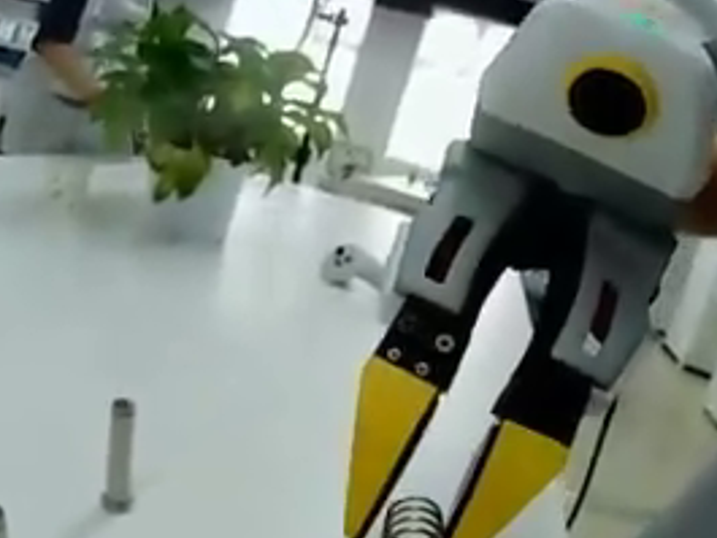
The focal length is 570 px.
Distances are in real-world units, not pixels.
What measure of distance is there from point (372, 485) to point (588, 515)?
2.076m

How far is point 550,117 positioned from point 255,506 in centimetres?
23.6

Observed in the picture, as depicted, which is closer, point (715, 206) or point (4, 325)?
point (715, 206)

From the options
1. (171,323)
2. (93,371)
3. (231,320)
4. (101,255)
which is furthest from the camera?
(101,255)

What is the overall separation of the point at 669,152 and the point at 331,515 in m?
0.243

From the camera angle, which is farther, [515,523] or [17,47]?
[17,47]

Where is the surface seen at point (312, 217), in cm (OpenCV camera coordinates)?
(-10.4, -11.6, 128.4)

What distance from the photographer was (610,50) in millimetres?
132

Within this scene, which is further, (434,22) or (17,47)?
(434,22)

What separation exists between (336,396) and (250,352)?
0.089 m

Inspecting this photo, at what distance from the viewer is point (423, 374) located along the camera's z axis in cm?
14.8

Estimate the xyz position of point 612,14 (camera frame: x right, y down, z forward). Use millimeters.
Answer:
(65, -69, 131)

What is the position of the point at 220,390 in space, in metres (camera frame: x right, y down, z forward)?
(-0.100, 0.086, 0.397)

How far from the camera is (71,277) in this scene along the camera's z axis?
532 mm

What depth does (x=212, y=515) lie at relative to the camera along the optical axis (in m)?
0.263

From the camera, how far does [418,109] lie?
5.088 m

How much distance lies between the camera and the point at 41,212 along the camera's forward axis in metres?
0.743

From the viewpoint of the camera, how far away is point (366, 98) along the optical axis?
4.981 m

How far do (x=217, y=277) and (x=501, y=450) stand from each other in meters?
0.560

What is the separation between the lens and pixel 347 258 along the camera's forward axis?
81.4 cm

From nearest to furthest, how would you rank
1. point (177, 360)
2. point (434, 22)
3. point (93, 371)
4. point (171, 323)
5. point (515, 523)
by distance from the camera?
point (515, 523) → point (93, 371) → point (177, 360) → point (171, 323) → point (434, 22)

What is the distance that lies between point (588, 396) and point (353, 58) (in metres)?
5.055

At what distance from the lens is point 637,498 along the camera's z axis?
6.568ft
